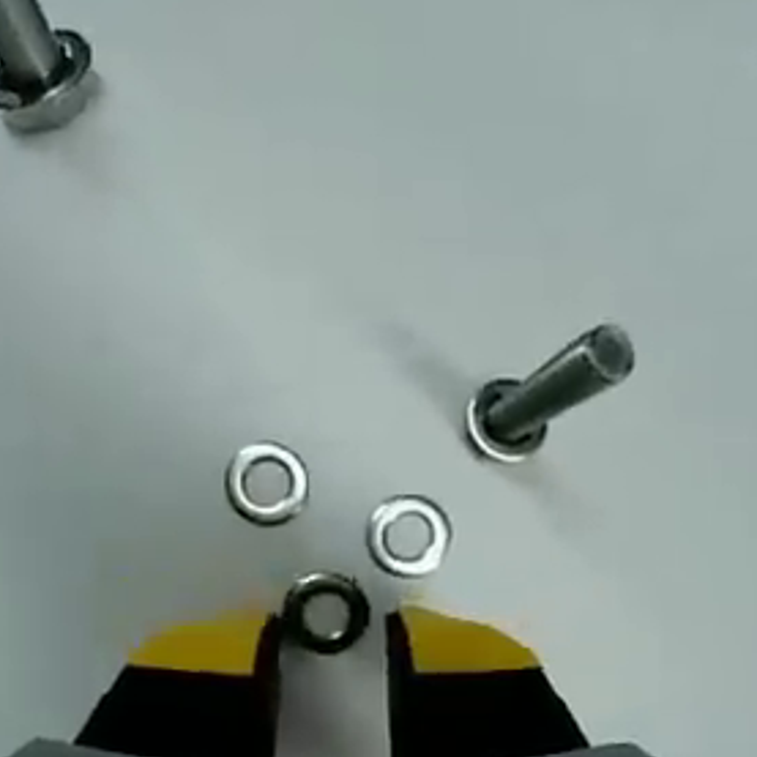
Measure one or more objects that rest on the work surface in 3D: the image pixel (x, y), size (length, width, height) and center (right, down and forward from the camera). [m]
1. silver metal bolt: [506, 419], [0.019, 0.015, 0.063], [0.032, 0.004, 0.112] m

